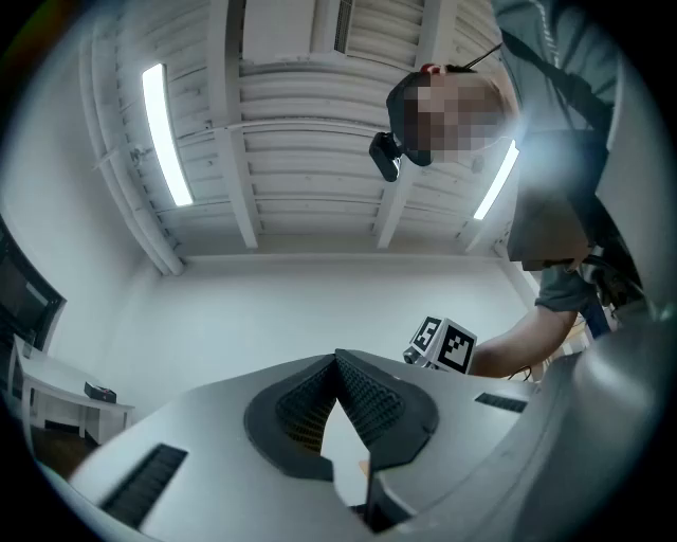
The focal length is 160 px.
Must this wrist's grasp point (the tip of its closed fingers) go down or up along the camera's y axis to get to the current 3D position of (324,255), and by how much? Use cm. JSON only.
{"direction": "up", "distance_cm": 21.5}

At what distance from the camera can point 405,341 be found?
4.659 feet

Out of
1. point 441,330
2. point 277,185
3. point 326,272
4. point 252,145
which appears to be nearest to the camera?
point 441,330

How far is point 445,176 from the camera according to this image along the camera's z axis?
5.031ft

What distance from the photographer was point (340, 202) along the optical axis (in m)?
1.773

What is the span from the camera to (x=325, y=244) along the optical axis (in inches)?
81.15

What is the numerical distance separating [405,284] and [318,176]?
1.602 meters

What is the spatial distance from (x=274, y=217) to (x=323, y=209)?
0.601 meters

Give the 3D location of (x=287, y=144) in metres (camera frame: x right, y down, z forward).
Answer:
(-0.473, -1.186, 1.257)

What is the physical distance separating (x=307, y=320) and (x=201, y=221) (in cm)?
189.6

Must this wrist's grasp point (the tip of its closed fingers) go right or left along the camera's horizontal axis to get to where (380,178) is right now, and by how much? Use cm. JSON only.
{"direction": "right", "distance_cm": 47.2}

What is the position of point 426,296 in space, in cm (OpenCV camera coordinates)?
(108.9, 34.5, 176.1)

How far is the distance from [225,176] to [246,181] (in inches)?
9.79

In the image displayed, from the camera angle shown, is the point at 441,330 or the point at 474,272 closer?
the point at 441,330

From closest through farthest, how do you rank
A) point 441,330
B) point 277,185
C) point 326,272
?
point 441,330, point 277,185, point 326,272

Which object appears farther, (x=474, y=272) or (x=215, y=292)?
(x=474, y=272)

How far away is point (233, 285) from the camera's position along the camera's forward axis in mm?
1727

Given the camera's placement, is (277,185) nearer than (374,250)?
Yes

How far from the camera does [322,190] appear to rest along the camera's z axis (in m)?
1.642

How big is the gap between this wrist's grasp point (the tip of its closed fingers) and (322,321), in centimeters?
151.4

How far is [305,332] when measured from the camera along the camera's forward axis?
1.448 metres

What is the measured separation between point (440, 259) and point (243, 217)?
2618 millimetres

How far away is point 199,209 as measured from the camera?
1574 mm

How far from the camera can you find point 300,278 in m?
1.856

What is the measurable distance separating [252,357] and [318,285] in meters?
1.013

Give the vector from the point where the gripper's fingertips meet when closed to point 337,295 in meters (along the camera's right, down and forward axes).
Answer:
(0.004, 0.250, 1.626)

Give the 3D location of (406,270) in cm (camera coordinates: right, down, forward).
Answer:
(93.5, 2.7, 202.5)
